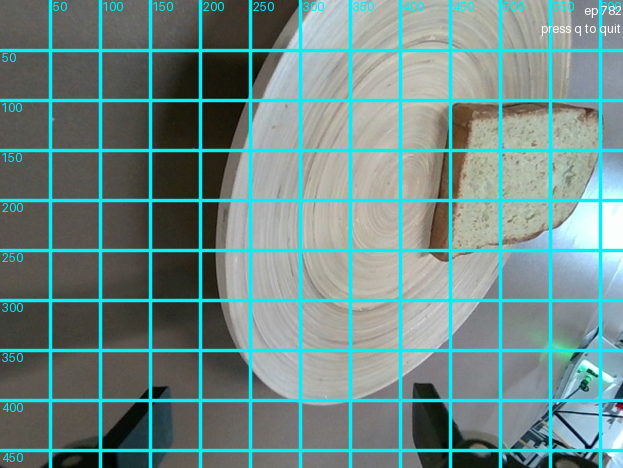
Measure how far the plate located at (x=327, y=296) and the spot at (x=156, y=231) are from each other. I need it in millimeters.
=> 116 mm
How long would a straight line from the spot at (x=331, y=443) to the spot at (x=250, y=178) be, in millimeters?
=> 315 mm
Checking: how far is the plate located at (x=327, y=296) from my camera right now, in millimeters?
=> 262 mm
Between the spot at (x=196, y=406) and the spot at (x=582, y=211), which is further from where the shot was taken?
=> the spot at (x=582, y=211)
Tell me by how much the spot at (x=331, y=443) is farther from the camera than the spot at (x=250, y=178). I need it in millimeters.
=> 217 mm
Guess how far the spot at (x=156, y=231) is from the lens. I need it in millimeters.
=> 192 mm
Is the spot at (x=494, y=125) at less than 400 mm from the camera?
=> yes
